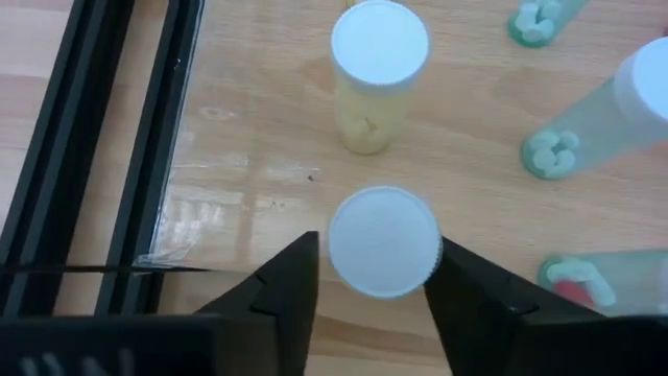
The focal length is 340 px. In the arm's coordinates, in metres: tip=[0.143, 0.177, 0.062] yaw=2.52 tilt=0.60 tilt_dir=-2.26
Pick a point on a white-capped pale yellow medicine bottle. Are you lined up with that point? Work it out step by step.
White-capped pale yellow medicine bottle: pixel (383, 242)
Spot straight below the gripper: (368, 250)
Gap right in the picture ≈ 0.000 m
Gap up in the picture ≈ -0.001 m
Picture right, in the arm's axes = (cos(yaw), sin(yaw)) = (cos(2.52), sin(2.52)) = (-0.813, 0.582)
Picture up, in the arm's axes = (-sin(yaw), cos(yaw)) = (-0.582, -0.813)
Move = gap right × picture right + gap up × picture up = 0.000 × (-0.813, 0.582) + (-0.001) × (-0.582, -0.813) = (0.001, 0.001) m
Goal = tip + move = (0.143, 0.177) + (0.001, 0.001) = (0.144, 0.178) m
Distance to move = √(0.001² + 0.001²) = 0.001 m
Lined up (within 0.02 m)? 0.001 < 0.02, so yes
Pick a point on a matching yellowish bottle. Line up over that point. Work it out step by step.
Matching yellowish bottle: pixel (378, 72)
Spot straight below the gripper: (368, 250)
Gap right in the picture ≈ 0.000 m
Gap up in the picture ≈ 0.043 m
Picture right, in the arm's axes = (cos(yaw), sin(yaw)) = (cos(2.52), sin(2.52)) = (-0.813, 0.582)
Picture up, in the arm's axes = (-sin(yaw), cos(yaw)) = (-0.582, -0.813)
Move = gap right × picture right + gap up × picture up = 0.000 × (-0.813, 0.582) + 0.043 × (-0.582, -0.813) = (-0.025, -0.035) m
Goal = tip + move = (0.143, 0.177) + (-0.025, -0.035) = (0.118, 0.142) m
Distance to move = √((-0.025)² + (-0.035)²) = 0.043 m
Lined up to begin with (within 0.02 m)? 0.043 ≥ 0.02, so no
